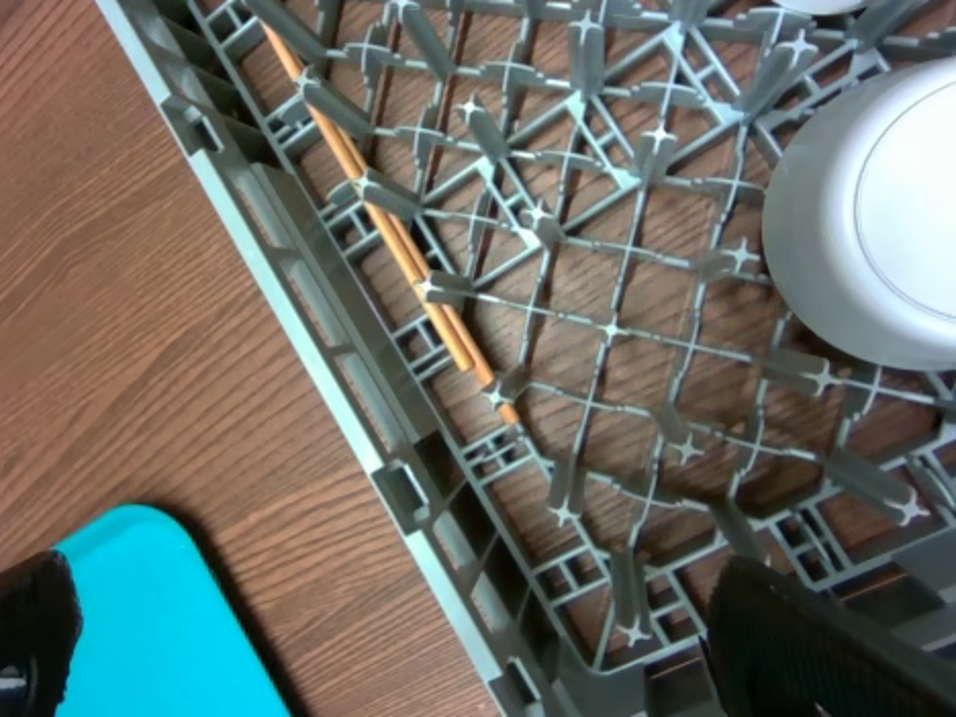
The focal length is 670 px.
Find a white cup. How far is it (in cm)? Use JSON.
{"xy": [907, 203], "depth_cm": 19.7}
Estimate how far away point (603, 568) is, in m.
0.337
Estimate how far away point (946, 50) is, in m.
0.275
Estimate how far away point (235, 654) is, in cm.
41.9
